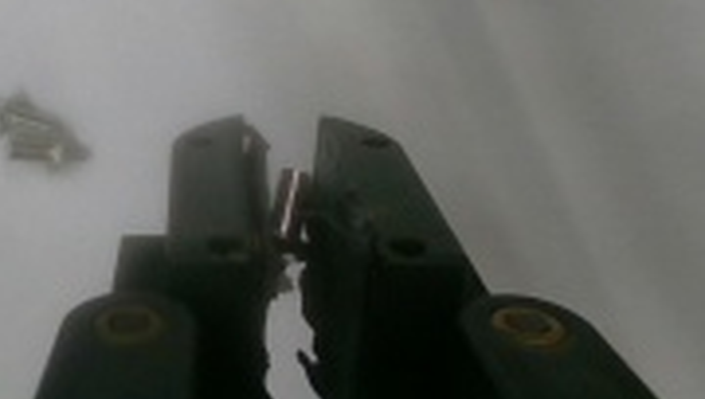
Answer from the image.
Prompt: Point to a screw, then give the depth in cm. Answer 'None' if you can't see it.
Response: [33, 134], 17.6 centimeters

